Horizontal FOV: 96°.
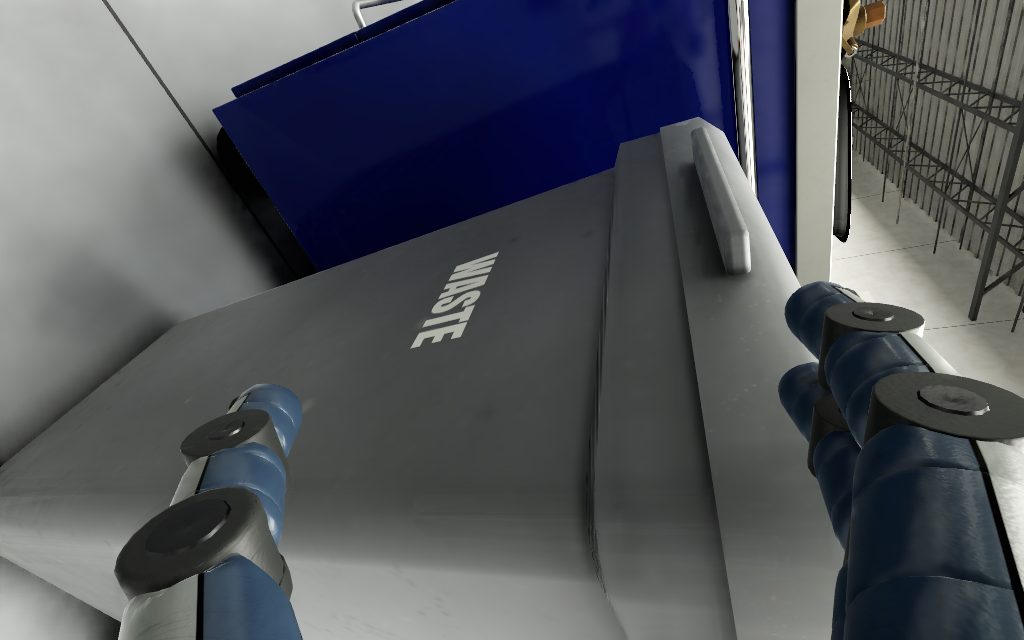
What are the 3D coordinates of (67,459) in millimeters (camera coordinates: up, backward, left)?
(-144, -477, 458)

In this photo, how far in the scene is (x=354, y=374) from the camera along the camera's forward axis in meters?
0.368

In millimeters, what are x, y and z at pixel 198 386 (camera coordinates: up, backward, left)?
(-70, -489, 331)

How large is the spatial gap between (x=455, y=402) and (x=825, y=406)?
21.2 cm

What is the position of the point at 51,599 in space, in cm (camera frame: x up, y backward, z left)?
(-36.3, -60.1, 59.7)

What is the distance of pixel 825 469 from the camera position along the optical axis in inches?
3.70

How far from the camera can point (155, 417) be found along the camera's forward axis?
469 millimetres

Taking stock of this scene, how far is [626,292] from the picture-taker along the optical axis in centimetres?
27.3

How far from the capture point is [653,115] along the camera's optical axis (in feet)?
2.011

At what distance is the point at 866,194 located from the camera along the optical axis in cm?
1679.5

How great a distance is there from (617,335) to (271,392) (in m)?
0.171

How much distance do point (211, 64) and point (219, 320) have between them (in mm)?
612

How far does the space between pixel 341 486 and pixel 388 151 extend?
0.584 m

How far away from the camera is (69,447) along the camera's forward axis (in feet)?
1.650

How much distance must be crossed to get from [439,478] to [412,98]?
0.590m

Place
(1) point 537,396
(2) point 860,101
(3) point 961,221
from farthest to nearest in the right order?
1. (2) point 860,101
2. (3) point 961,221
3. (1) point 537,396

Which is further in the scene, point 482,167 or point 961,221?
point 961,221

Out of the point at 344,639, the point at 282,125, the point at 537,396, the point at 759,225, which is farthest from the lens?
the point at 282,125

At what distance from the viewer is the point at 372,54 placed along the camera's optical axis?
637 millimetres

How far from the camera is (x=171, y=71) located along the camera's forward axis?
0.854m

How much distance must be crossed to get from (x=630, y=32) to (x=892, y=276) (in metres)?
16.578

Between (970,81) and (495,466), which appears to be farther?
(970,81)
